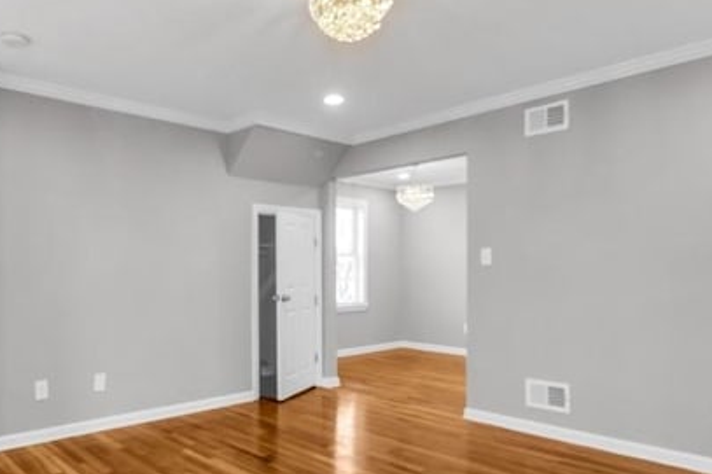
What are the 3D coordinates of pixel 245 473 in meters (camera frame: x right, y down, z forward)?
(-0.73, 1.55, 3.31)

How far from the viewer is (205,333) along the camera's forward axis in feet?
16.0

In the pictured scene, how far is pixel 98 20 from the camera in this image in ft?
9.39

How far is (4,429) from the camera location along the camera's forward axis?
352 cm

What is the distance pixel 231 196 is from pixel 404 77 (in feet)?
7.01

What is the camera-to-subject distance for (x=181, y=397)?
15.2ft

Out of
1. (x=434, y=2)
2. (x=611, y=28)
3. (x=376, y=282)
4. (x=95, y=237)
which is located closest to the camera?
(x=434, y=2)

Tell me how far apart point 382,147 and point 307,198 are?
106cm

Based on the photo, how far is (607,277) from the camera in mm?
4185

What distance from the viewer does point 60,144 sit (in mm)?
3910

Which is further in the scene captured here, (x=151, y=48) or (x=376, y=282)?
(x=376, y=282)

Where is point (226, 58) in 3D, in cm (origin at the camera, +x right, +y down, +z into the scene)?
(-91, -124, 352)

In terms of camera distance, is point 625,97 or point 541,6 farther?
point 625,97

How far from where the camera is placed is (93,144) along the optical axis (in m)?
4.12

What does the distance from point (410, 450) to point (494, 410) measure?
1096mm

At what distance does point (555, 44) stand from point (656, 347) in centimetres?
220

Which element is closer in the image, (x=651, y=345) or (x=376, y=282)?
(x=651, y=345)

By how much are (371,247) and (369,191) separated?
0.91m

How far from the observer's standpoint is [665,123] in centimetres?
399

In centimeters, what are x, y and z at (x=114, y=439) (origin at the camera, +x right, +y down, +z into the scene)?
(-191, 160, 384)

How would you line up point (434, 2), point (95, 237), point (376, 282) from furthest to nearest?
point (376, 282), point (95, 237), point (434, 2)

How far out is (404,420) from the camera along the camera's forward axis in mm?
4702

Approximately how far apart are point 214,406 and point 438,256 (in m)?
4.79
